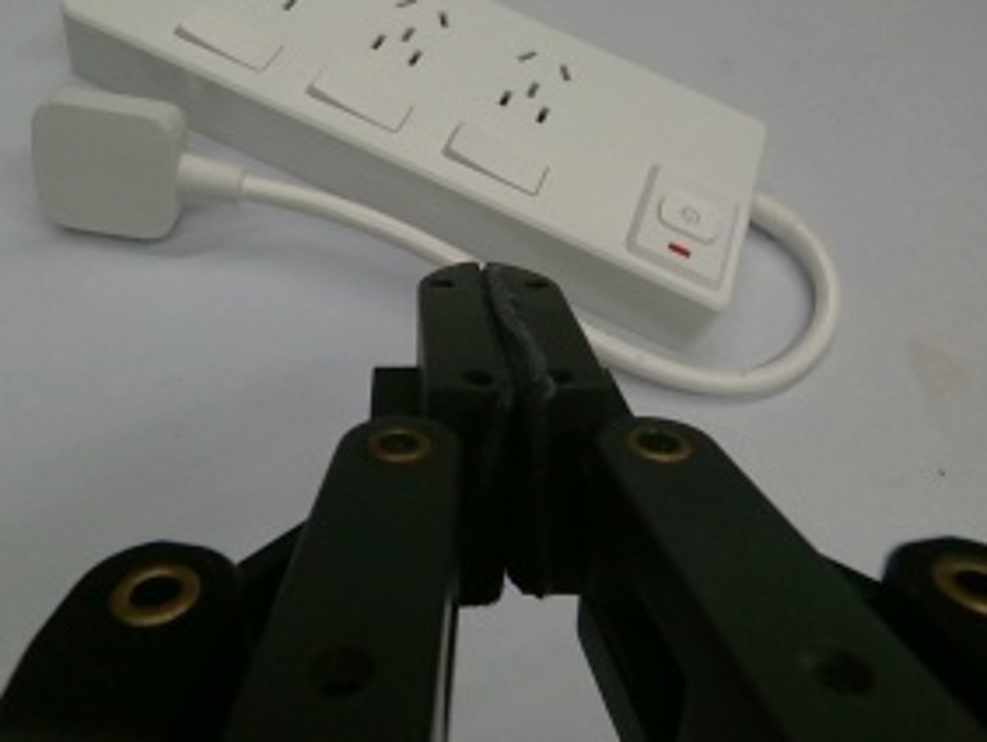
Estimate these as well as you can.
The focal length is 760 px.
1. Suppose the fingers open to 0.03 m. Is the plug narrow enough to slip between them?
nope
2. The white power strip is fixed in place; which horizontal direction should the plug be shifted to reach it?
right
